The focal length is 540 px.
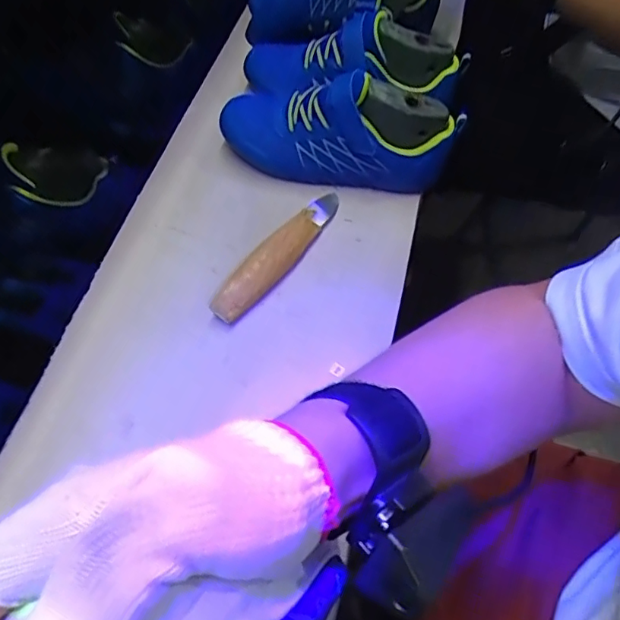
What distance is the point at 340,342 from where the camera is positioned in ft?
1.49

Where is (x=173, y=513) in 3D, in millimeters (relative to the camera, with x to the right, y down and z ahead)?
(-39, 58, 154)

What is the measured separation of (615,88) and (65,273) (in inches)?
29.29

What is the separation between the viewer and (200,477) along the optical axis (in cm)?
16.2

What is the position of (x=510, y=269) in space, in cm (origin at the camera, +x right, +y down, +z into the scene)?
(43.2, -8.7, 116.0)

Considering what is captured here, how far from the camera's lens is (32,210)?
20.55 inches

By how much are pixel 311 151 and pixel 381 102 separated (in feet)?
0.26

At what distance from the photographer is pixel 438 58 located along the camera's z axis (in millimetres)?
541

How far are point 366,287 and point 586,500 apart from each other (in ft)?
0.85

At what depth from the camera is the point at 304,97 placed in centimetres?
50.9

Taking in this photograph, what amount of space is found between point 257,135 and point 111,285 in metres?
0.20

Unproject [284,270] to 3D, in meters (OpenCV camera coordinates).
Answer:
(-0.022, -0.035, 0.475)

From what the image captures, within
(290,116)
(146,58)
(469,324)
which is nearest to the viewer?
(469,324)

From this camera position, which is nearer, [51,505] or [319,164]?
[51,505]

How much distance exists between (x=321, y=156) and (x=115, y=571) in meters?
0.43

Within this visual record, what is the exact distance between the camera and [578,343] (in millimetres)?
308

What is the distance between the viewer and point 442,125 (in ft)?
1.60

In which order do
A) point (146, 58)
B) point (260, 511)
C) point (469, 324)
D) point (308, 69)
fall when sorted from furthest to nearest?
1. point (146, 58)
2. point (308, 69)
3. point (469, 324)
4. point (260, 511)

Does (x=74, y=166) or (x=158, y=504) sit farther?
(x=74, y=166)

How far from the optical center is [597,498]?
45.4 cm

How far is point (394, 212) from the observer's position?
52.5cm

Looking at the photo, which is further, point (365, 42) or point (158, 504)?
point (365, 42)

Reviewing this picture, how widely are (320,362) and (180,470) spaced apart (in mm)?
281
